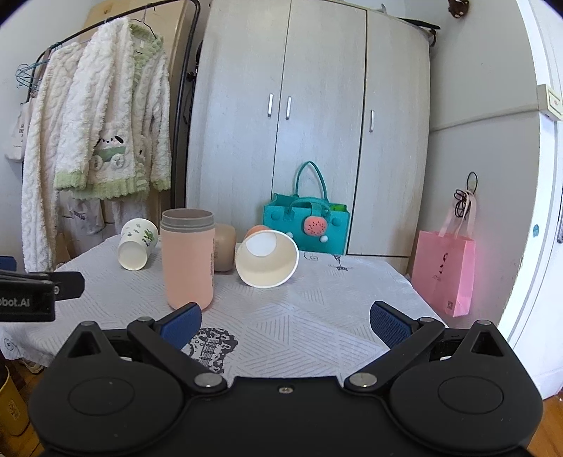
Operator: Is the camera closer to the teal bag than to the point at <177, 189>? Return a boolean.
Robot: true
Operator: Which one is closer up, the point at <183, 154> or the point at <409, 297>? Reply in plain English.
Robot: Of the point at <183, 154> and the point at <409, 297>, the one in front from the camera's view is the point at <409, 297>.
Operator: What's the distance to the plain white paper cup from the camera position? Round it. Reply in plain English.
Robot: Along the camera's viewing axis, the plain white paper cup is 37cm out.
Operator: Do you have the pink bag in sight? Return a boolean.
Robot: true
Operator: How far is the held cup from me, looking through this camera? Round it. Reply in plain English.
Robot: I can't see the held cup here.
